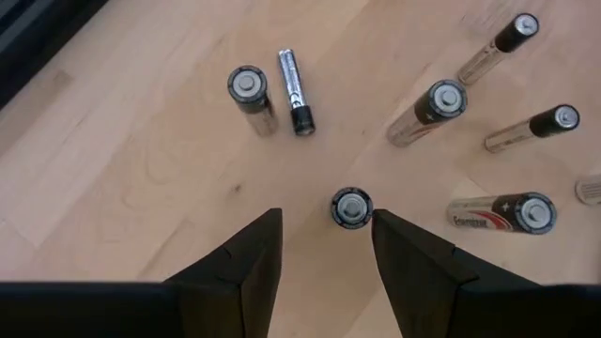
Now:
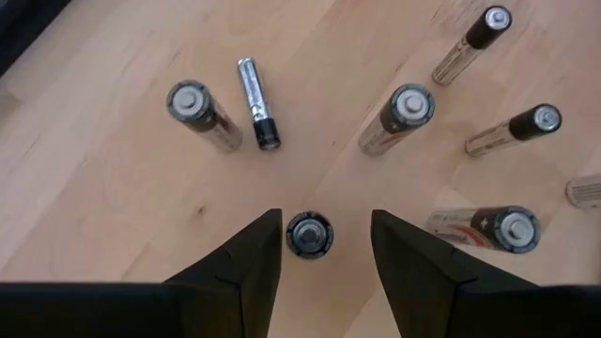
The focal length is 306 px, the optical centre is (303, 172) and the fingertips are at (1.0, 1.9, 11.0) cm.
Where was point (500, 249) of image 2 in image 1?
[519, 230]
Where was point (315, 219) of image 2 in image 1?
[357, 194]
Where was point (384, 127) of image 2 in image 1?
[418, 118]
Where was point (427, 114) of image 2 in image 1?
[461, 107]
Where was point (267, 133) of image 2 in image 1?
[303, 120]
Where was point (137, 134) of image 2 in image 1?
[181, 114]
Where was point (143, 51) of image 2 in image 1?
[188, 37]
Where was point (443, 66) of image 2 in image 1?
[469, 66]
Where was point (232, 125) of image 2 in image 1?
[273, 110]
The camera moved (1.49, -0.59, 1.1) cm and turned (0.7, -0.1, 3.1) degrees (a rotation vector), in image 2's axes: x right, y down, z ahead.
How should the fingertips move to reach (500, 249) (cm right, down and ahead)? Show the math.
Same point in image 1: (519, 230)
Lens distortion: small
With the camera's turn undone = (519, 230) rotated by (-0.7, 0.1, -3.1) degrees = (523, 222)
Parallax in y = 222 − 249 = -27 px
Pixels from centre = 222 − 172 = 50 px
Depth = (focal length × move down − pixels from centre × move ahead) ÷ parallax = (306 × (-0.59) − 50 × 1.1) ÷ (-27) = (-180.54 − 55) ÷ (-27) = -235.54 ÷ (-27) = 8.7 cm
Right of the camera = (x − centre x) × depth ÷ focal length = (500 − 303) × 8.7 ÷ 306 = 5.6 cm
Down from the camera = (y − centre y) × depth ÷ focal length = (249 − 172) × 8.7 ÷ 306 = 2.2 cm
From the fingertips = (right, down, depth) − fingertips = (5.6, 2.2, 8.7) − (1.0, 1.9, 11.0) = (4.6, 0.3, -2.3) cm
Between the fingers? maybe
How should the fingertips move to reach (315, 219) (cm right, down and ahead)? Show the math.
Same point in image 1: (357, 194)
Lens distortion: small
With the camera's turn undone = (357, 194) rotated by (-0.7, 0.1, -3.1) degrees = (359, 195)
Parallax in x = 359 − 315 = 44 px
Pixels from centre = 359 − 303 = 56 px
Depth = (focal length × move right − pixels from centre × move ahead) ÷ parallax = (306 × 1.49 − 56 × 1.1) ÷ 44 = (455.94 − 61.6) ÷ 44 = 394.34 ÷ 44 = 9.0 cm
Right of the camera = (x − centre x) × depth ÷ focal length = (315 − 303) × 9.0 ÷ 306 = 0.4 cm
Down from the camera = (y − centre y) × depth ÷ focal length = (219 − 172) × 9.0 ÷ 306 = 1.4 cm
From the fingertips = (right, down, depth) − fingertips = (0.4, 1.4, 9.0) − (1.0, 1.9, 11.0) = (-0.6, -0.5, -2.0) cm
Between the fingers? maybe
